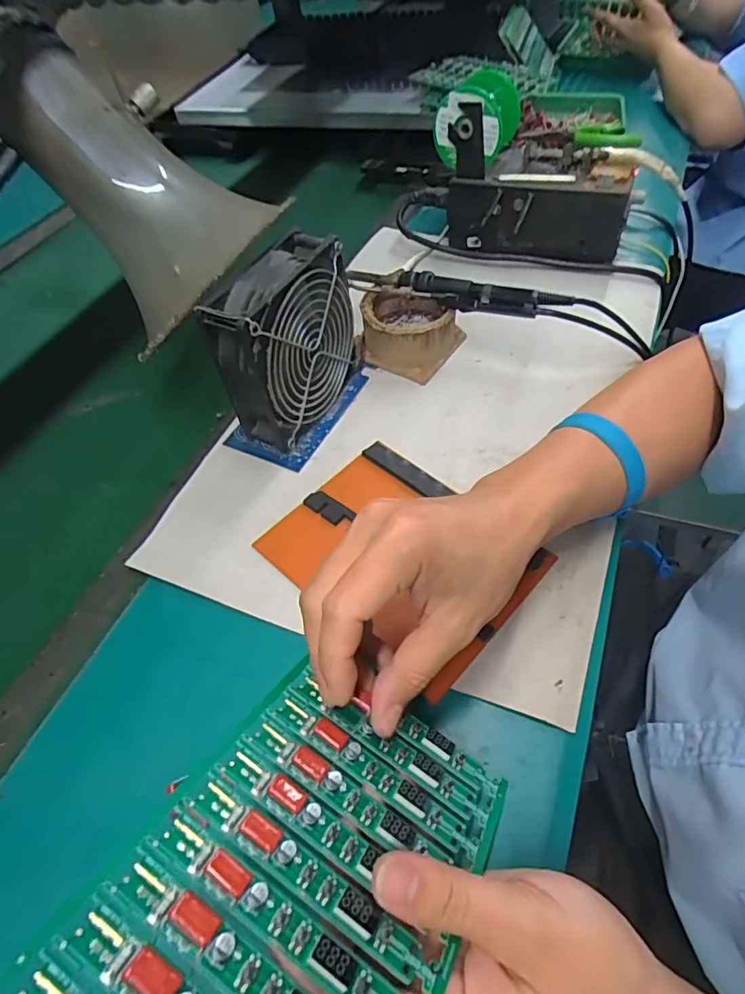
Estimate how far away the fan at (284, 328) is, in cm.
40.1
